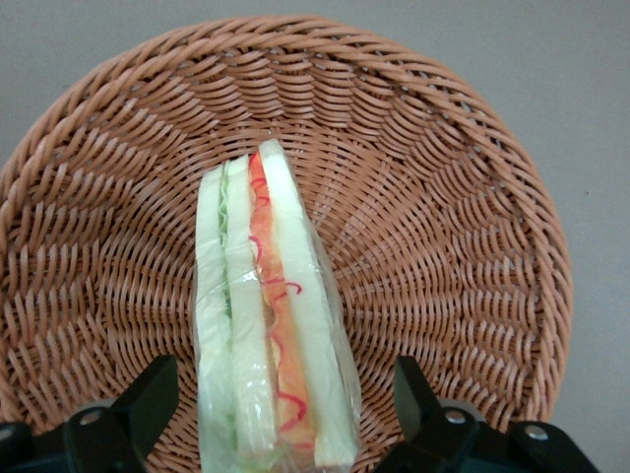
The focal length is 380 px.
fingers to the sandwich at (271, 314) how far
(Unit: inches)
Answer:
The sandwich at (271, 314) is located 1.5 inches from the end effector's fingertips.
